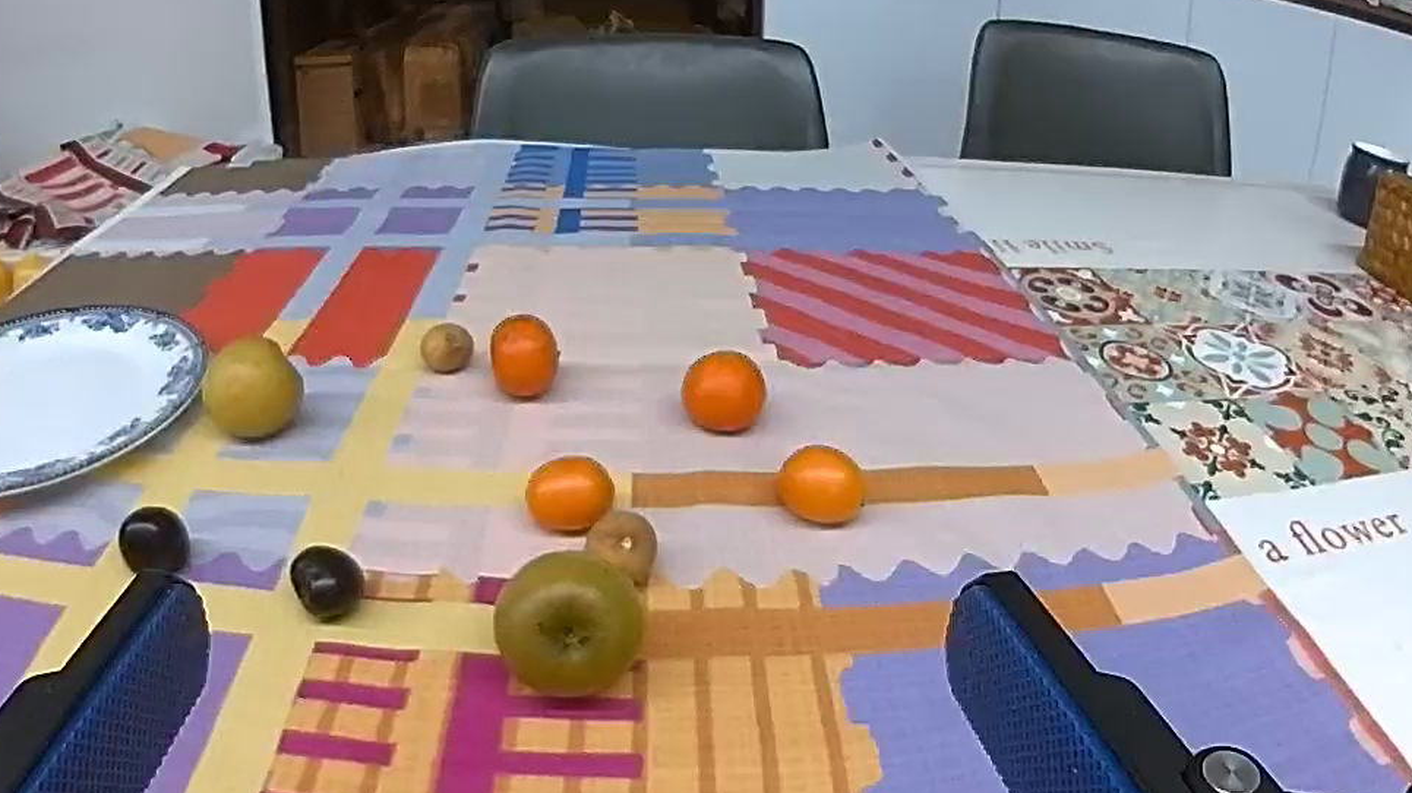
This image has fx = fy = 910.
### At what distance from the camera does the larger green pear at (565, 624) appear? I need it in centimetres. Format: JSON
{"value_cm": 26.6}

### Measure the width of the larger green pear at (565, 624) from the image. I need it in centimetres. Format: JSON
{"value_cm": 4.8}

